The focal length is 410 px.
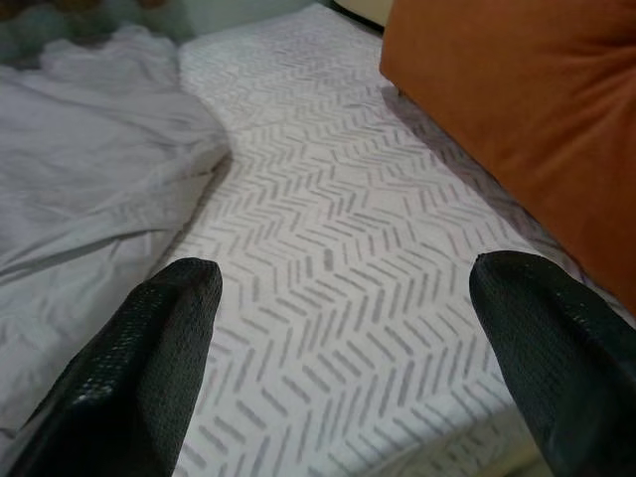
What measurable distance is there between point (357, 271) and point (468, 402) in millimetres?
155

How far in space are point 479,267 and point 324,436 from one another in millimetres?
259

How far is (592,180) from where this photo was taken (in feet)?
1.202

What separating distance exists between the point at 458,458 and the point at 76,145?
630 millimetres

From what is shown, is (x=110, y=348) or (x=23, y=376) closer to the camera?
(x=110, y=348)

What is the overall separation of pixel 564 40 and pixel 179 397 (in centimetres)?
43.5

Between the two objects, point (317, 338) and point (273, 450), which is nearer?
point (273, 450)

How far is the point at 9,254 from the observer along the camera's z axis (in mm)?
392

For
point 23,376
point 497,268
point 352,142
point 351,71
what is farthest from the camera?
point 351,71

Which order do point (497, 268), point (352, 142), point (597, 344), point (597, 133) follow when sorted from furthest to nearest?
1. point (352, 142)
2. point (597, 133)
3. point (497, 268)
4. point (597, 344)

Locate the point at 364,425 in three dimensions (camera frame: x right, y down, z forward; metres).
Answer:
(0.033, 0.146, 0.315)

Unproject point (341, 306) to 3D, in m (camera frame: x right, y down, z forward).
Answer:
(0.019, 0.064, 0.382)

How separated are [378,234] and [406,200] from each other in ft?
0.215

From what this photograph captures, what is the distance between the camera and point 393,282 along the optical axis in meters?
0.396

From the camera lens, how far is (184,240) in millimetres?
459

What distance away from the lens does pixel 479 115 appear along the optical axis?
45.9 cm

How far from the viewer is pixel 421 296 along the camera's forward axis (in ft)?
1.259

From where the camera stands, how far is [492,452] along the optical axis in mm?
405

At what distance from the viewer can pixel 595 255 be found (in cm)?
38.5

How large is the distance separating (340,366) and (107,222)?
27.6 centimetres

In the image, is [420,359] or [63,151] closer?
[420,359]

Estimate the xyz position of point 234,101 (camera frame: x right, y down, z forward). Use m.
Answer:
(-0.151, -0.237, 0.692)

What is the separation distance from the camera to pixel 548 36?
378 mm
